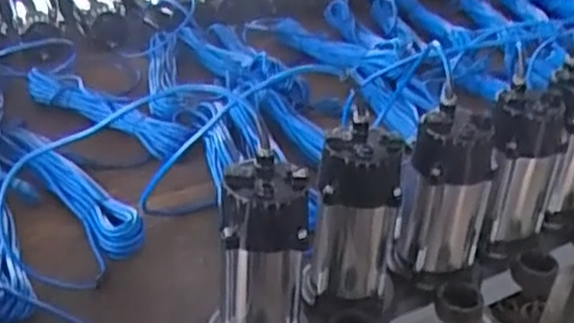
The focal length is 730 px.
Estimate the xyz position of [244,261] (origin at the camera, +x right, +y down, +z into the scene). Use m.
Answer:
(-0.043, 0.101, 0.738)

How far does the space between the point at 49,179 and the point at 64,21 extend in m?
0.67

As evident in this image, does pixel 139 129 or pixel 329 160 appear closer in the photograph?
pixel 329 160

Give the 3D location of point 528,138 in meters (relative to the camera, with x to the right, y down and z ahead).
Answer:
(0.291, -0.027, 0.886)

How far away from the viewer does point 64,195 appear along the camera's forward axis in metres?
0.99

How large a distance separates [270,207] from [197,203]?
38.9 cm

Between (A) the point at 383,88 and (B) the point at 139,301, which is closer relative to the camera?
(B) the point at 139,301

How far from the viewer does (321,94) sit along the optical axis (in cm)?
131.5

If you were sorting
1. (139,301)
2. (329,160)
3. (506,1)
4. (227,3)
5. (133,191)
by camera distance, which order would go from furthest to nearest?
(506,1), (227,3), (133,191), (139,301), (329,160)

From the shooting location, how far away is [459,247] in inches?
35.68

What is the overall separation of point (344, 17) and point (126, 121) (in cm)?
61.6

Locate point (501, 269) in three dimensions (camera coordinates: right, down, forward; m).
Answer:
(0.284, 0.143, 0.975)

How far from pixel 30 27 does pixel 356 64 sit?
654 mm

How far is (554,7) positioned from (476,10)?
246mm

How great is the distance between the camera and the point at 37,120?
124.7 cm

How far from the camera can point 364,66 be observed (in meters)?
1.41

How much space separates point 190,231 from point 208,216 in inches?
1.45

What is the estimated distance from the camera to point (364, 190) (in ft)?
2.56

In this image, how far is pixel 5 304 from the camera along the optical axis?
0.81m

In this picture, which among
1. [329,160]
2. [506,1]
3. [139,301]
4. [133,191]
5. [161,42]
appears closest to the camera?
[329,160]

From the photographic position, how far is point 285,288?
2.492 ft

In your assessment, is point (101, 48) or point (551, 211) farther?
point (101, 48)

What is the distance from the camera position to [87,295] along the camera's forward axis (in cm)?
88.6
